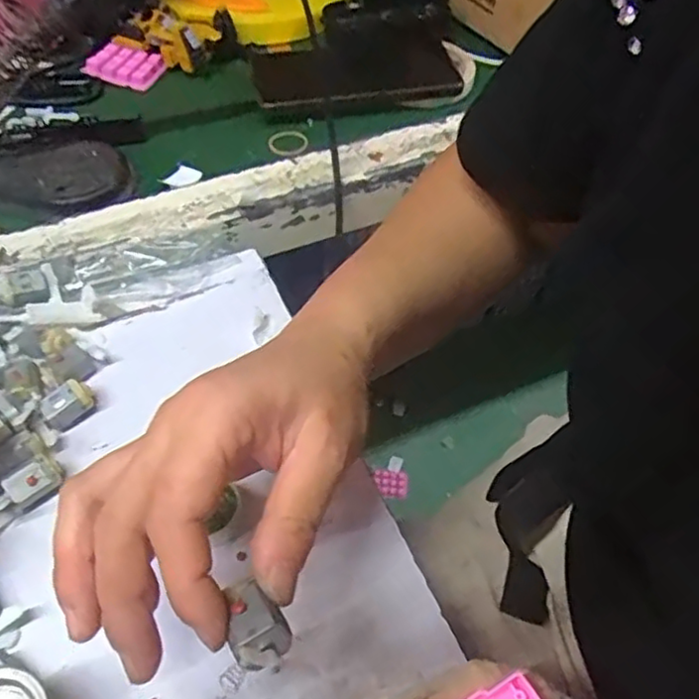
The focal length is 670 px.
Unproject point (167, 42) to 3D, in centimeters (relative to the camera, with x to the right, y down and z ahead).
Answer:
(-16.1, -27.0, 60.5)

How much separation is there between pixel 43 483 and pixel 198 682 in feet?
0.422

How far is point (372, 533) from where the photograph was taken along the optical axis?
12.97 inches

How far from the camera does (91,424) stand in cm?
37.2

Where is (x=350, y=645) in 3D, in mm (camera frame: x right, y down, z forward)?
(0, 135, 300)

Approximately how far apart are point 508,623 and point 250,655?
0.672 ft

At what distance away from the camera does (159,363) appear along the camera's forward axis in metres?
0.408

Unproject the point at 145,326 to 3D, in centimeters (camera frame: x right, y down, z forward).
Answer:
(-12.9, -1.4, 42.1)

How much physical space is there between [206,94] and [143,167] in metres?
0.128

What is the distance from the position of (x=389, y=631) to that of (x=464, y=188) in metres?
0.235

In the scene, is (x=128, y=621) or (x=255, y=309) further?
(x=255, y=309)

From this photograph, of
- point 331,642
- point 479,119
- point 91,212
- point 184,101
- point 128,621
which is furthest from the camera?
point 184,101

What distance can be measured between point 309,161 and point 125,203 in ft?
0.443

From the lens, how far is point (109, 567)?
0.703ft

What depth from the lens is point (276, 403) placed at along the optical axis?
0.236 m

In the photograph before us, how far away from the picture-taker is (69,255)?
43.6 centimetres

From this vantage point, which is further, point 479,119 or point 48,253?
point 48,253

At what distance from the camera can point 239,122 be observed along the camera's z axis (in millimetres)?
549

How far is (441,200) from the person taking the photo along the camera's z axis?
383 mm

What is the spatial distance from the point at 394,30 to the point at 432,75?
0.177 ft

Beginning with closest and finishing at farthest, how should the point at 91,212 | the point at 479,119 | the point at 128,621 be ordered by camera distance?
the point at 128,621 → the point at 479,119 → the point at 91,212

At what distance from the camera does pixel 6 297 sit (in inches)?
16.14
